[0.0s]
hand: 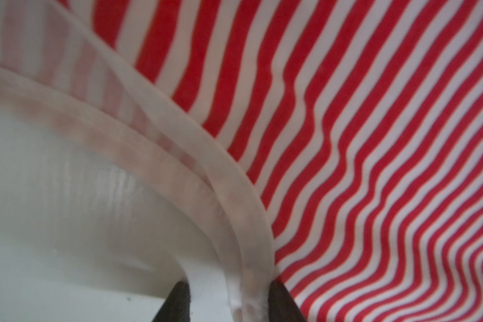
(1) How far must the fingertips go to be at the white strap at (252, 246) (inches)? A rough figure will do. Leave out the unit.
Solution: 1
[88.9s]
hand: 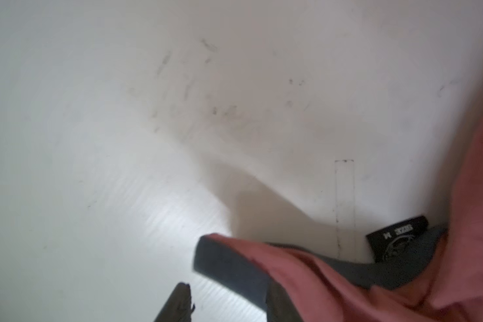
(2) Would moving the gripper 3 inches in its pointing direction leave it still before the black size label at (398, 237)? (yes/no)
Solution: No
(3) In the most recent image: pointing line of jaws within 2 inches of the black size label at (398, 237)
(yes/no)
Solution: No
